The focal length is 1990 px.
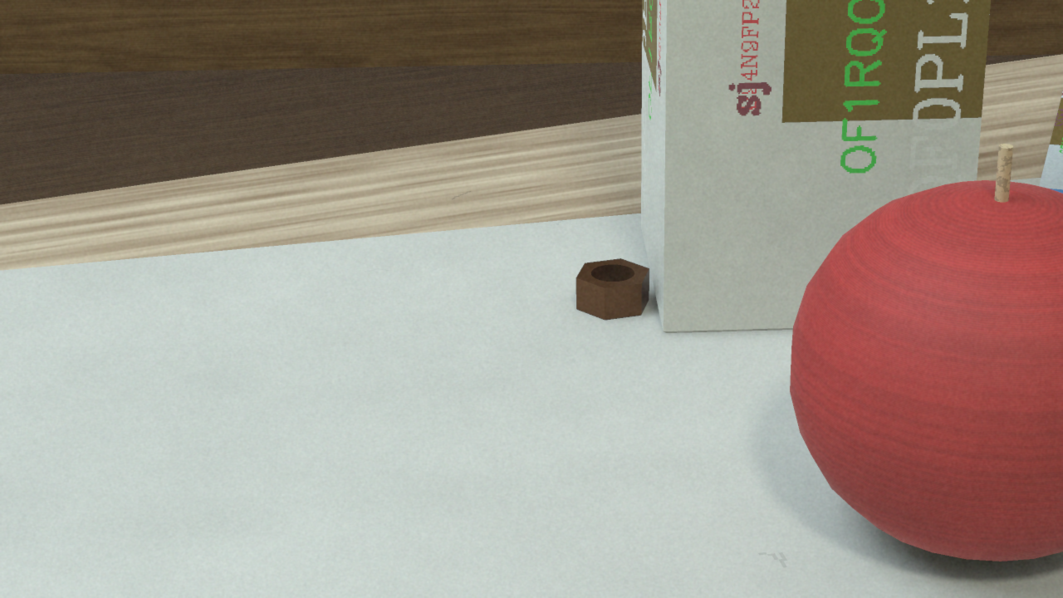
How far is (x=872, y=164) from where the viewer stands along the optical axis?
0.45 metres

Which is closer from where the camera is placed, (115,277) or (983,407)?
(983,407)

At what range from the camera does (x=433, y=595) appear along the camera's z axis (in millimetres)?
365

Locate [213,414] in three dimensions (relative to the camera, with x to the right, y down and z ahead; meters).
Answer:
(-0.069, 0.025, 0.433)

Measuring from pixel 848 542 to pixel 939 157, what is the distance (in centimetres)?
11.0

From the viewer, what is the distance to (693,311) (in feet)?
1.52

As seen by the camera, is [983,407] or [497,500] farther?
[497,500]

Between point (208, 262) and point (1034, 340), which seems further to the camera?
point (208, 262)

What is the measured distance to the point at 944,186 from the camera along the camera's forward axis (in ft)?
1.21

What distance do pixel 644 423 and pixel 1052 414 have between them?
0.11m

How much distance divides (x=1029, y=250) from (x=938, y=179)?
111 mm

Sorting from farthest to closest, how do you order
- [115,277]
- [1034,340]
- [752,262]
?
1. [115,277]
2. [752,262]
3. [1034,340]

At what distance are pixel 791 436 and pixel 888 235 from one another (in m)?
0.07

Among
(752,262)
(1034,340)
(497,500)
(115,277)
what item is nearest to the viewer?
(1034,340)

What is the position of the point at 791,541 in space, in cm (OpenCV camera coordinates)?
(5.0, 4.6, 38.0)

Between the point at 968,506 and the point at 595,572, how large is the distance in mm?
71

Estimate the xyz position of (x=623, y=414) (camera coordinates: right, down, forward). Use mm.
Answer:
(20, 25, 430)

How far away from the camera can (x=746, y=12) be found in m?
0.43

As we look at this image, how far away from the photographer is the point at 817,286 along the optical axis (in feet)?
1.20

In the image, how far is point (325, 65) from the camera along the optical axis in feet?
10.53

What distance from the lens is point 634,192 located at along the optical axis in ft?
1.82

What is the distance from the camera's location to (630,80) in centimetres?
312.7

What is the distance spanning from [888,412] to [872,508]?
0.02 metres
